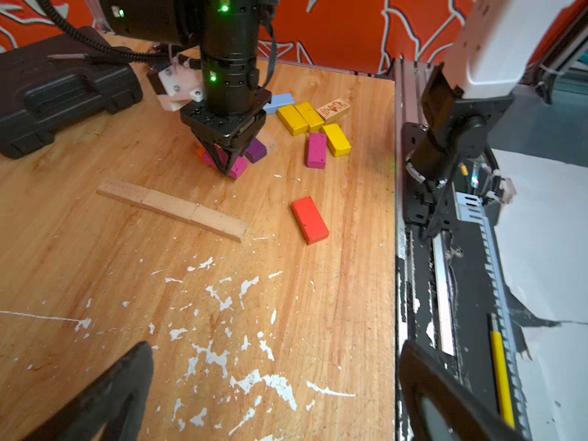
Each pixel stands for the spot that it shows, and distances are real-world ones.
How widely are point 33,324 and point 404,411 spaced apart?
0.410 metres

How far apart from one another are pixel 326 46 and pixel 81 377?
703 millimetres

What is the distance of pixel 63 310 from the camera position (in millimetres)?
271

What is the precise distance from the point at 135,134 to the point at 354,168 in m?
0.379

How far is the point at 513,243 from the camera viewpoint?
36.4cm

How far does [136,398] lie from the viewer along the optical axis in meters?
0.084

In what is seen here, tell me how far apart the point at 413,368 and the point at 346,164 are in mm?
351

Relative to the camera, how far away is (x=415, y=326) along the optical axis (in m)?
0.303

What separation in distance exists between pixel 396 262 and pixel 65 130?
57.5 centimetres

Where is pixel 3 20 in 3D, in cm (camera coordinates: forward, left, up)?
(41.3, 54.7, 35.1)

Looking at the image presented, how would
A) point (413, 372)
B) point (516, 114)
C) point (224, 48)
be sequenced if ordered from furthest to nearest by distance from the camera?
point (516, 114) → point (224, 48) → point (413, 372)

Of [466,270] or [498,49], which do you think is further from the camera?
[466,270]

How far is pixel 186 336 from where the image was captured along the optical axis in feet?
0.891

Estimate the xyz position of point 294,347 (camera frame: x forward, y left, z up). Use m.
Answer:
(0.278, 0.000, -0.130)

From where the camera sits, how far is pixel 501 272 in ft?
1.126

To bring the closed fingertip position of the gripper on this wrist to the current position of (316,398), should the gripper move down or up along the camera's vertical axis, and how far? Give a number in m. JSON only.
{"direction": "down", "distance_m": 0.120}

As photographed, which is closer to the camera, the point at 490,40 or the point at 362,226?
the point at 490,40

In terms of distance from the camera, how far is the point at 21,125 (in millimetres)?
337

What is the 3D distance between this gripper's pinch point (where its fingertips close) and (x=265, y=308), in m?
0.206

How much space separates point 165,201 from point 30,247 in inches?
7.07

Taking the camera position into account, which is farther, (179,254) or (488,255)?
(488,255)

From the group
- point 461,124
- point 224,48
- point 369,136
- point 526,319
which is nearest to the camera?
point 224,48

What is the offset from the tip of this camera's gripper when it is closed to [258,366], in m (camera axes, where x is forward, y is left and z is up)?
(0.169, 0.032, -0.097)

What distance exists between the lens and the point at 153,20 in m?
0.195

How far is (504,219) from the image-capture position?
382 millimetres

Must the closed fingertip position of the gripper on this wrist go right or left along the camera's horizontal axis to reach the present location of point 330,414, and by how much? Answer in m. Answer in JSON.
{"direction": "right", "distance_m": 0.042}

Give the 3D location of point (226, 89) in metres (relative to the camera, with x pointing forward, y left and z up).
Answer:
(0.248, 0.071, 0.127)
